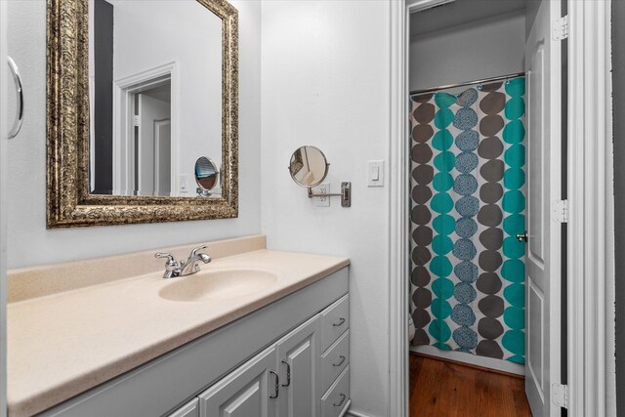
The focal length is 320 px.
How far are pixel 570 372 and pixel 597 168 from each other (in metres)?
0.77

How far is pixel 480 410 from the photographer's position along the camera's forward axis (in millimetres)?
1677

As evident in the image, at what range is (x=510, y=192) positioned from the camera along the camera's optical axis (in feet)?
6.58

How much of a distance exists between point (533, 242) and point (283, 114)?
144 cm

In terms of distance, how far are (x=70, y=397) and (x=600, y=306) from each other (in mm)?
1565

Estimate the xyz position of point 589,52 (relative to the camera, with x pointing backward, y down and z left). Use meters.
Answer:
(-1.17, -0.57, -1.01)

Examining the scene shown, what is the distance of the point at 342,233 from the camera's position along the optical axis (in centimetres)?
157

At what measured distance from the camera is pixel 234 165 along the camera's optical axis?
160 centimetres

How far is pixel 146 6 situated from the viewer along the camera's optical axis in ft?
4.00

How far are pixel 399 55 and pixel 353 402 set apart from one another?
163 cm

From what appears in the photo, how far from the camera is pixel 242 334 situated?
861 millimetres

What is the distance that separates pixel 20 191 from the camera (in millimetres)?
876

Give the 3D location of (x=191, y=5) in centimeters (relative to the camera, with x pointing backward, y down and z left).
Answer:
(-140, -88, 52)

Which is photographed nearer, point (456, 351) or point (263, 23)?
point (263, 23)

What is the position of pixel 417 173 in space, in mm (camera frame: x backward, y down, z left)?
(-2297, -251, -749)

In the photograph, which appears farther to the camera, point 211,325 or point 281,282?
point 281,282

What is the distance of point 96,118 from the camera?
1.05m

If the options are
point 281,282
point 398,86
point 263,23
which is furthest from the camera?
point 263,23

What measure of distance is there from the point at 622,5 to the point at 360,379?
1.80m

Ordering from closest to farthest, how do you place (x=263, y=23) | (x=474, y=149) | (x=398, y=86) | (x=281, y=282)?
(x=281, y=282)
(x=398, y=86)
(x=263, y=23)
(x=474, y=149)

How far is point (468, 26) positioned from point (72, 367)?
282cm

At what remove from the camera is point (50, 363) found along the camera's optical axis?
54 centimetres

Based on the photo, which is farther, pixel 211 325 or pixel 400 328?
pixel 400 328
